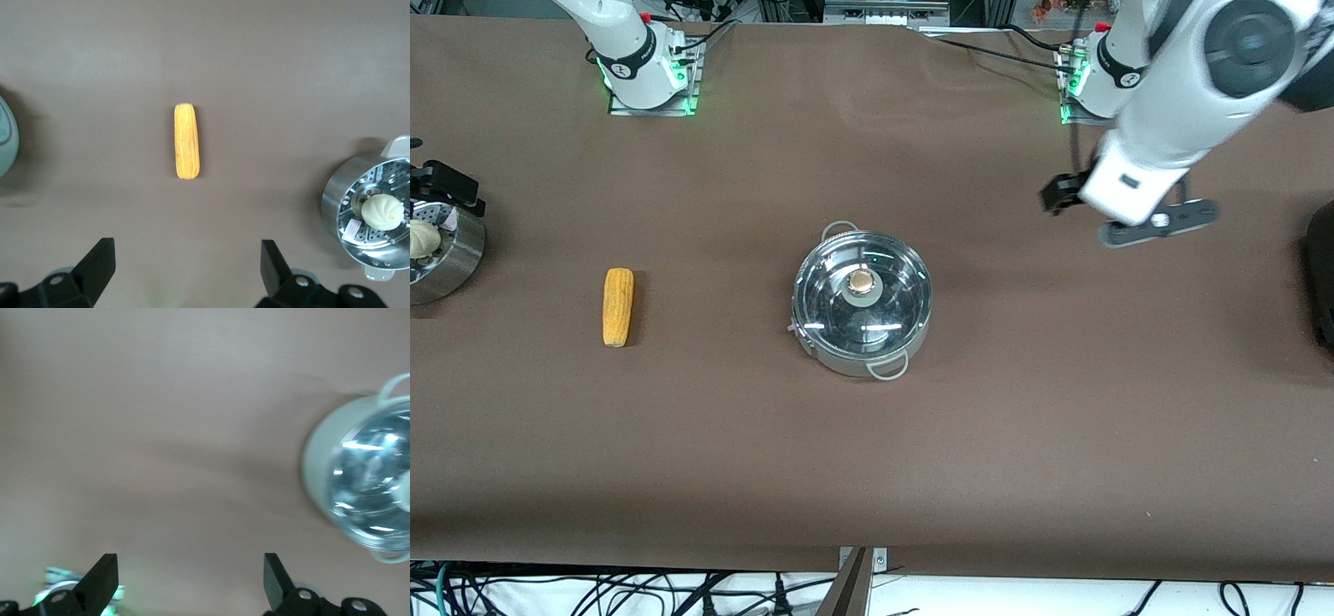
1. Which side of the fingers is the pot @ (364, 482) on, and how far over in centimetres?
right 30.6 cm
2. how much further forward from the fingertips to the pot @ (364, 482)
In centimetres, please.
30.0 cm
